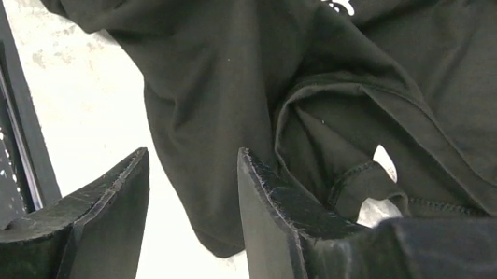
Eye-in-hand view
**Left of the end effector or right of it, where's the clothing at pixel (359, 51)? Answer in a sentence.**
For alignment with the clothing at pixel (359, 51), the direction of travel is right.

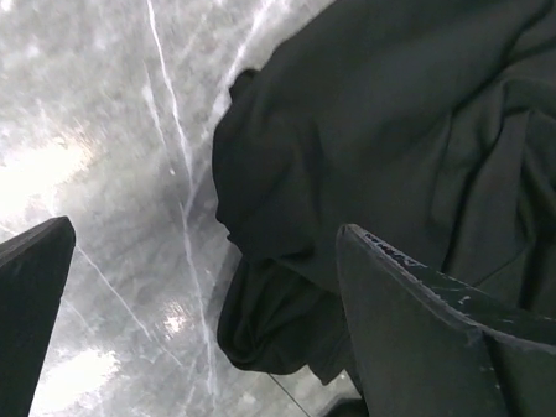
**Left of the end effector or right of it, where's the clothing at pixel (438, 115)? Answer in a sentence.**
For alignment with the clothing at pixel (438, 115), the direction of travel is right.

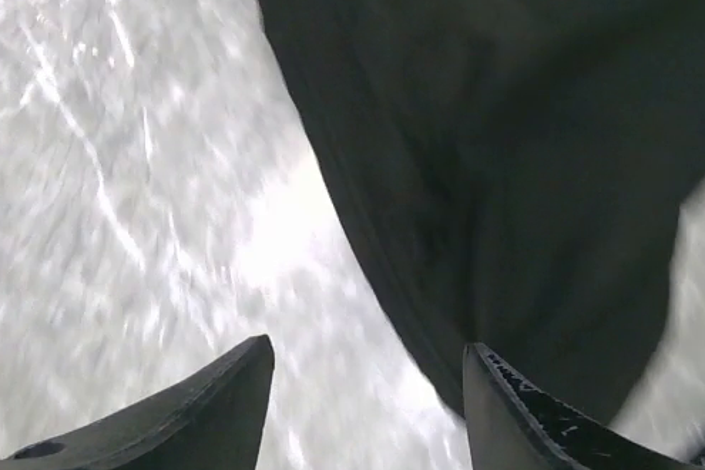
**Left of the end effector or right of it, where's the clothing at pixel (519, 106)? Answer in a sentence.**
For alignment with the clothing at pixel (519, 106), the direction of travel is right.

